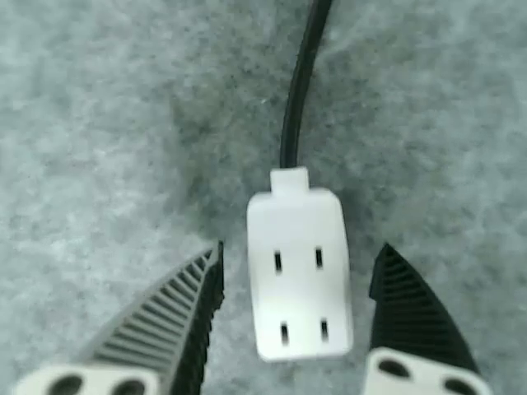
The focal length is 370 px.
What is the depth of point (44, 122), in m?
0.123
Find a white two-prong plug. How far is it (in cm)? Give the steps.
Position in the image: (297, 244)
Opposite edges: (290, 169), (306, 358)
Size in the image = √((306 - 290)² + (358 - 169)²) = 190 px
Real size ≈ 5.7 cm
Depth = focal length · real size / size in the image = 370 · 5.7 / 190 = 11.1 cm
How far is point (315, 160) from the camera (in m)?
0.121
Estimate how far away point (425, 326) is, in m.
0.086
